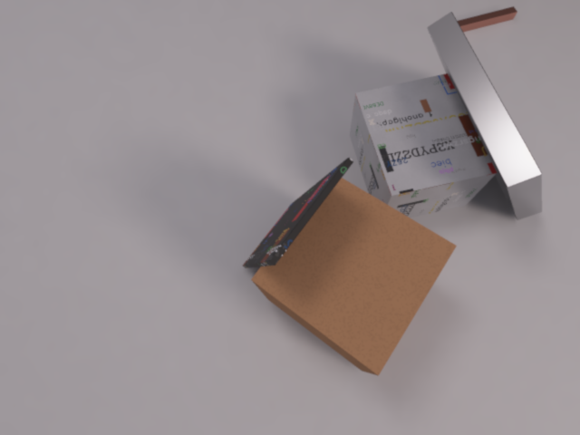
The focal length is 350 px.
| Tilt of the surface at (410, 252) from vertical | 90° |
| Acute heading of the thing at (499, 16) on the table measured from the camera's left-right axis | 14° |
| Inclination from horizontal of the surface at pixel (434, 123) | 0° |
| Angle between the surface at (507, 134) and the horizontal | 32° |
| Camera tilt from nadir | 22° |
